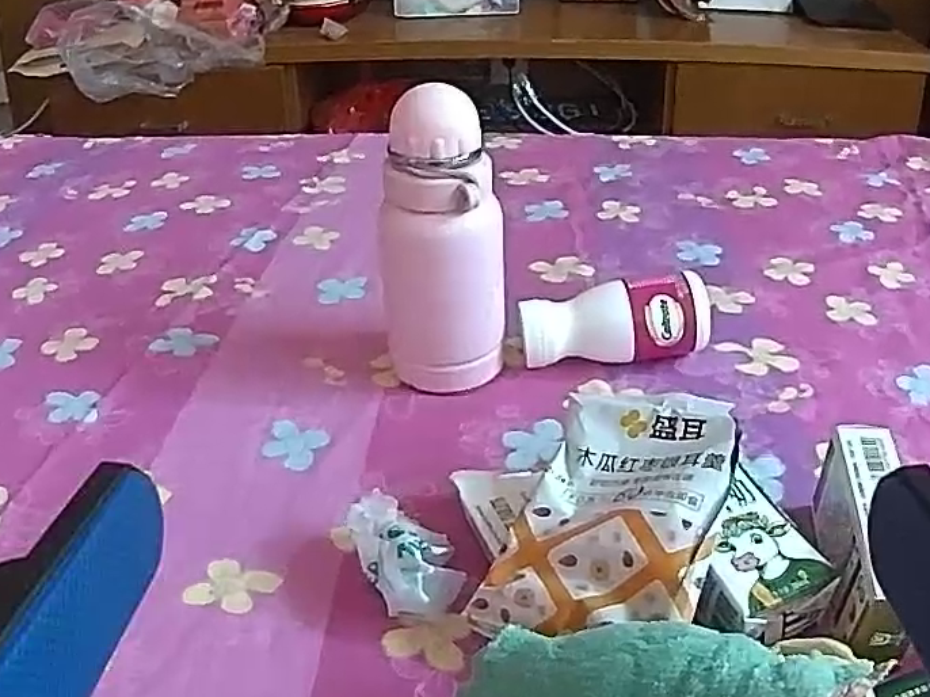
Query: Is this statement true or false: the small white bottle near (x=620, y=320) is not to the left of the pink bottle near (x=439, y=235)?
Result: true
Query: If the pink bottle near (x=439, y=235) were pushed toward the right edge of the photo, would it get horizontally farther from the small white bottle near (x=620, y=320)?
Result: no
